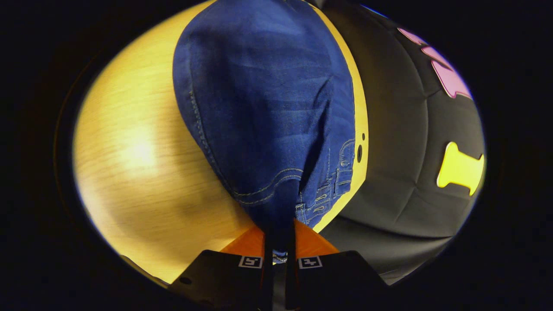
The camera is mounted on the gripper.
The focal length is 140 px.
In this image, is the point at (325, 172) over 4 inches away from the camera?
yes
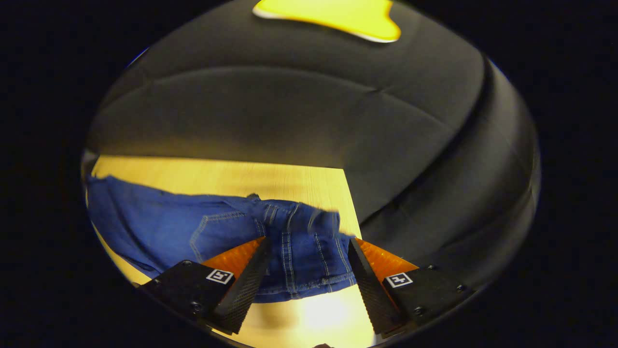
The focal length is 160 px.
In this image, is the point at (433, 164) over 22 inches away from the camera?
no
